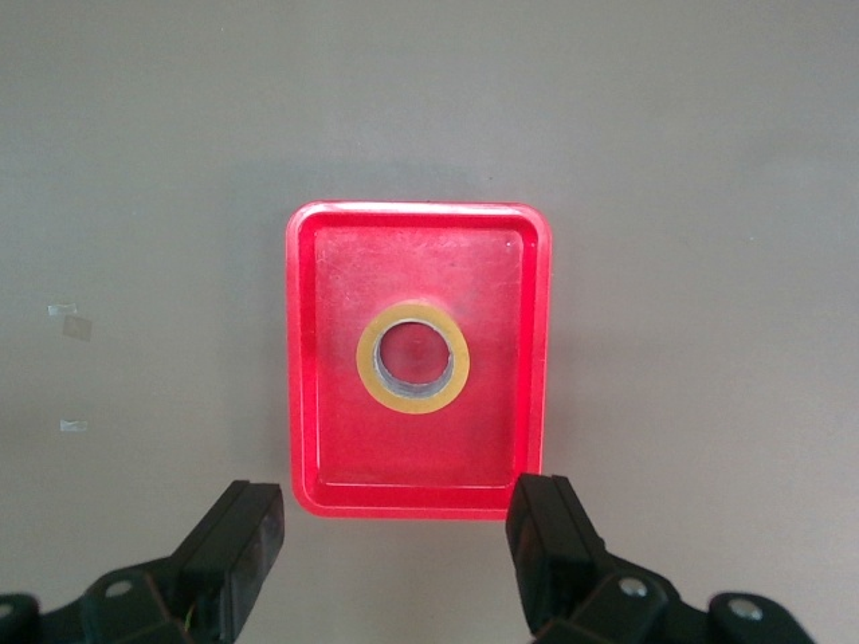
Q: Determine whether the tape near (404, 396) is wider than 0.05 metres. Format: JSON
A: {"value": true}
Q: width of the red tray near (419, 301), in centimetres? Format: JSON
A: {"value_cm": 26.3}
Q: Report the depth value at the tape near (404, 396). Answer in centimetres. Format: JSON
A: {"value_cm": 52.2}
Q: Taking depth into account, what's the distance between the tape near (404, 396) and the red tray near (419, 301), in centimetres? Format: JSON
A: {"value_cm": 10.3}
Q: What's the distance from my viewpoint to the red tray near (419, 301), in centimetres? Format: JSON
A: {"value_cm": 55.2}
